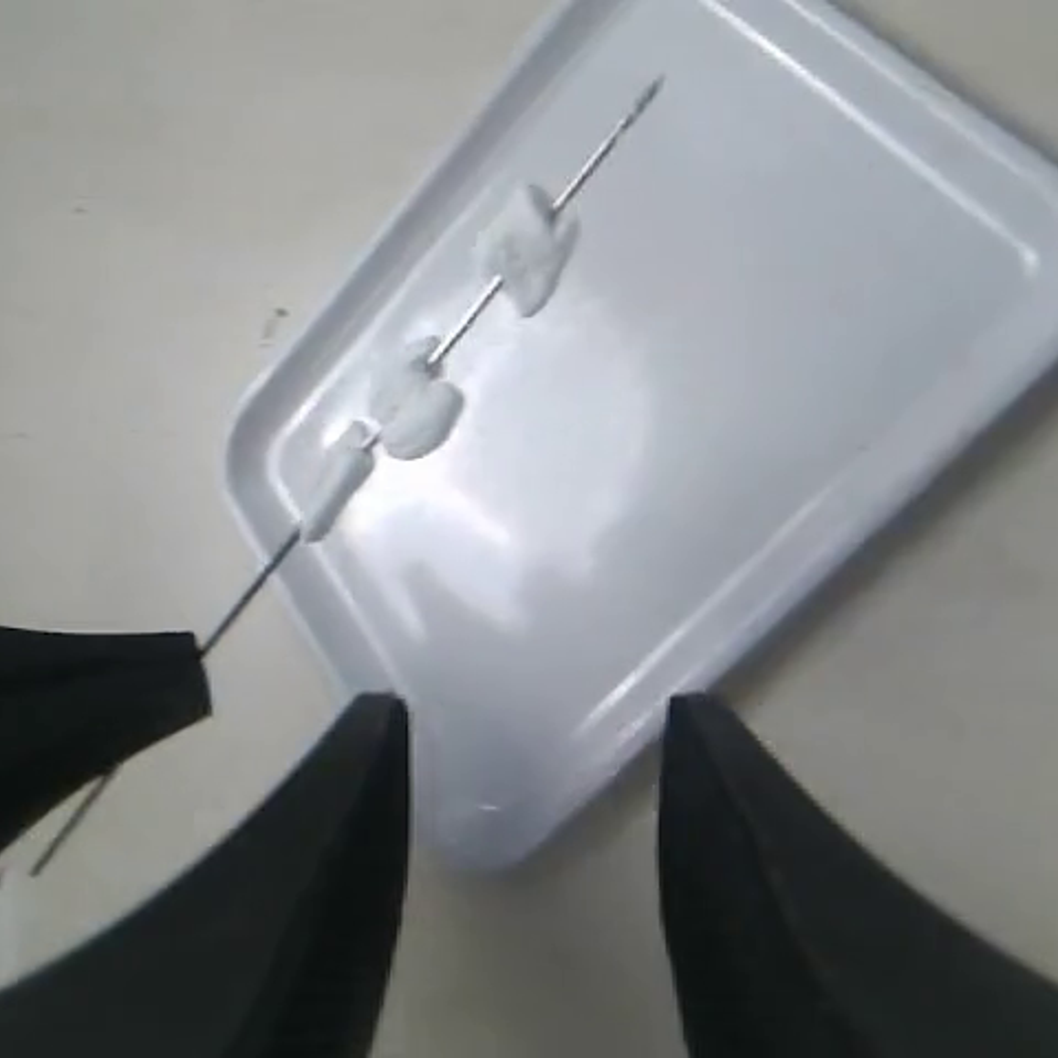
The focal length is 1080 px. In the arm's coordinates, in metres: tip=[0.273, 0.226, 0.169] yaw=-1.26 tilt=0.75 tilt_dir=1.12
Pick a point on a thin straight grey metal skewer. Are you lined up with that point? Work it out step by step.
Thin straight grey metal skewer: at (602, 153)
Where the gripper would land if lowered straight down: (933, 702)
Error right in the picture ≈ -0.096 m
Error up in the picture ≈ 0.166 m
Picture right, in the arm's axes = (cos(yaw), sin(yaw)) = (cos(-1.26), sin(-1.26)) = (0.306, -0.952)
Picture up, in the arm's axes = (-sin(yaw), cos(yaw)) = (0.952, 0.306)
Move = error right × picture right + error up × picture up = -0.096 × (0.306, -0.952) + 0.166 × (0.952, 0.306) = (0.129, 0.142) m
Target = tip + move = (0.273, 0.226) + (0.129, 0.142) = (0.402, 0.368) m
Length of the move = √(0.129² + 0.142²) = 0.192 m
Lined up (within 0.02 m)? 0.192 ≥ 0.02, so no
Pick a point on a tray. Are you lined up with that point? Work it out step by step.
Tray: at (827, 270)
Where the gripper would land if lowered straight down: (933, 702)
Error right in the picture ≈ -0.025 m
Error up in the picture ≈ 0.115 m
Picture right, in the arm's axes = (cos(yaw), sin(yaw)) = (cos(-1.26), sin(-1.26)) = (0.306, -0.952)
Picture up, in the arm's axes = (-sin(yaw), cos(yaw)) = (0.952, 0.306)
Move = error right × picture right + error up × picture up = -0.025 × (0.306, -0.952) + 0.115 × (0.952, 0.306) = (0.102, 0.059) m
Target = tip + move = (0.273, 0.226) + (0.102, 0.059) = (0.375, 0.285) m
Length of the move = √(0.102² + 0.059²) = 0.118 m
Lined up (within 0.02 m)? 0.118 ≥ 0.02, so no
